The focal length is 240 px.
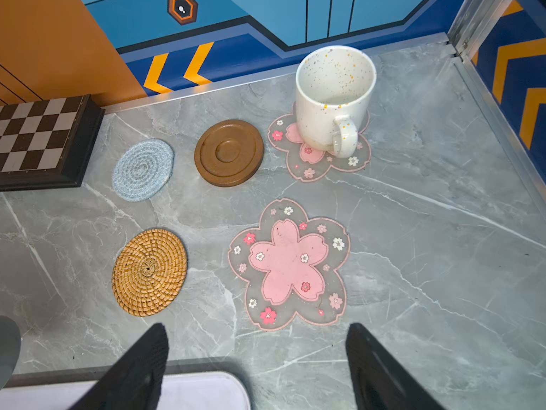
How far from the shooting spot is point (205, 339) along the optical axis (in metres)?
0.28

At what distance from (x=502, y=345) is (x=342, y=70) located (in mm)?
331

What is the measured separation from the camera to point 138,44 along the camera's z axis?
38.0 cm

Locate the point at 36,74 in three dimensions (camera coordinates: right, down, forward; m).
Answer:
(-0.429, -0.220, 0.397)

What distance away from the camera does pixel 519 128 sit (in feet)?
1.26

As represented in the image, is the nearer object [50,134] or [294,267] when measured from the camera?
[294,267]

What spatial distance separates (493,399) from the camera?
0.24 m

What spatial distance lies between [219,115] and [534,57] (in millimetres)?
455

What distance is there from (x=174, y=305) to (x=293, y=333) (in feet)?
0.50

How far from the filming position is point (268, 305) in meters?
0.29

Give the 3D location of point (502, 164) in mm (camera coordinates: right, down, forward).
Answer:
(290, -48, 324)

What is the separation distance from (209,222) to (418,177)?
28.9 centimetres

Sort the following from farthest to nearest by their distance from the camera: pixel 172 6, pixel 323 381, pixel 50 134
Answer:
pixel 50 134 → pixel 172 6 → pixel 323 381

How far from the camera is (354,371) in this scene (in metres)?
0.09

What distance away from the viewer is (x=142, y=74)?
426mm

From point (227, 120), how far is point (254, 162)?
0.09 metres

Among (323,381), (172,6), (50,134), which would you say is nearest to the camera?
(323,381)

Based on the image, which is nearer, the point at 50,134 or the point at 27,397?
the point at 27,397

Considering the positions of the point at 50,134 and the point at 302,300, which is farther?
the point at 50,134

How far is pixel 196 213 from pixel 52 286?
23.1cm

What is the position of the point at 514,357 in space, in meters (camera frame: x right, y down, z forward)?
(0.236, 0.139, 0.254)

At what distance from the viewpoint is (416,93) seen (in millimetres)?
376

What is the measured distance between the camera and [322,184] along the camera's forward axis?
33.9 centimetres
